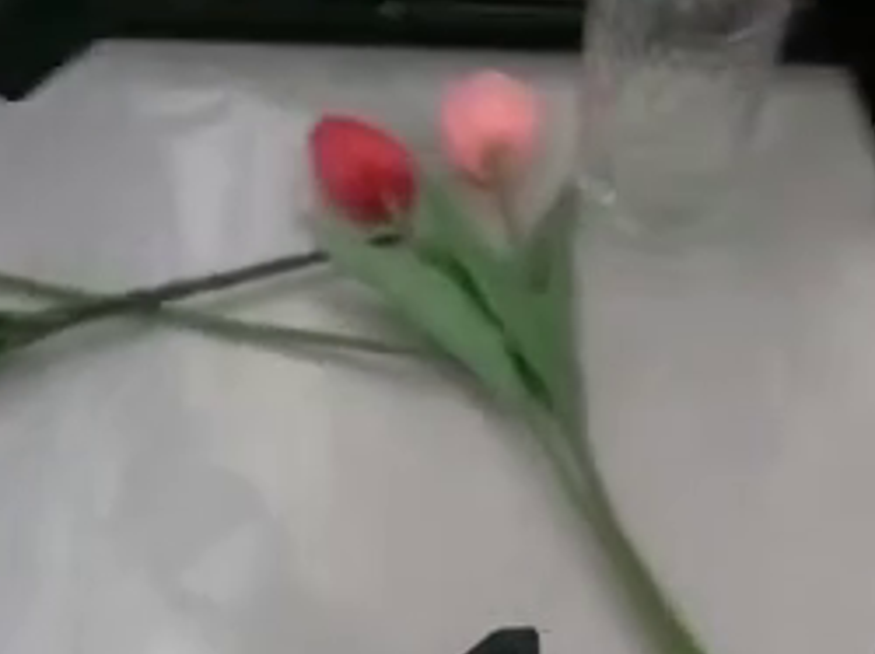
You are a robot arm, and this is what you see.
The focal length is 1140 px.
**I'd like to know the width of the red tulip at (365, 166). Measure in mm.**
approximately 30 millimeters

